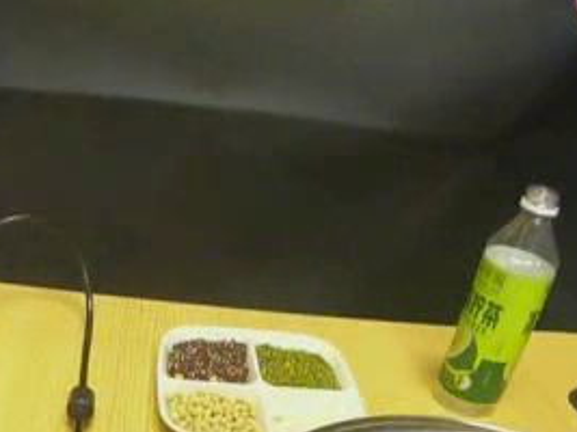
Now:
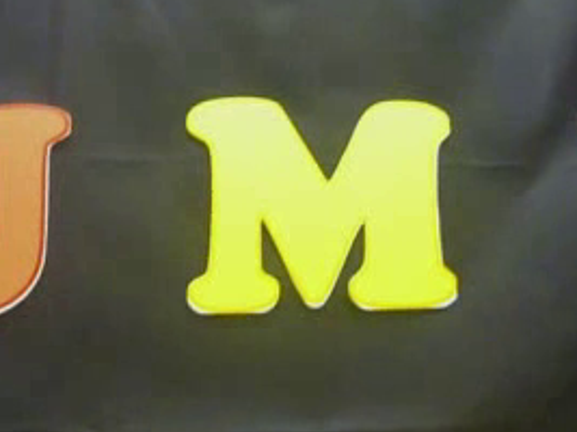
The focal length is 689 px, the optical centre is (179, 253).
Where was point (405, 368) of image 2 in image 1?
[329, 48]
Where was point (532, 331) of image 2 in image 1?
[491, 36]
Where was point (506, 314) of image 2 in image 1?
[461, 10]
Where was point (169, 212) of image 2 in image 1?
out of view
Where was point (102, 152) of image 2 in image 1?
out of view
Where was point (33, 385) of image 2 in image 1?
out of view
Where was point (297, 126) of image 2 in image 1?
out of view
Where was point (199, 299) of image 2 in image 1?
out of view
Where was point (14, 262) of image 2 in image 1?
out of view
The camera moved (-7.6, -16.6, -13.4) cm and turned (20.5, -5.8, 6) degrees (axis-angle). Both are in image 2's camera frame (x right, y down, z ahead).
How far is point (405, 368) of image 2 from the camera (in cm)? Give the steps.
Same point in image 1: (329, 48)
Lens distortion: too large to triangulate
Estimated depth: about 81.8 cm
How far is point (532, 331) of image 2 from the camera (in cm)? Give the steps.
Same point in image 1: (491, 36)
Lens distortion: too large to triangulate
Estimated depth: about 79.8 cm
